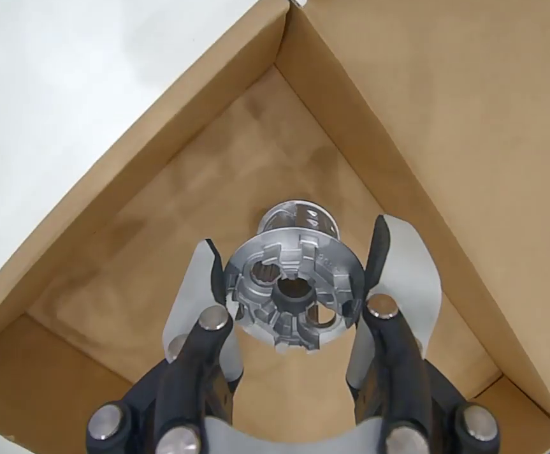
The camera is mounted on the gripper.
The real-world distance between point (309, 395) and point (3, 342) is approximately 19.7cm.
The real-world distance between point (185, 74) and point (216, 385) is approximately 8.9cm.
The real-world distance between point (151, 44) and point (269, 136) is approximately 7.4cm.
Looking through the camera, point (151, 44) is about 15.6cm away.
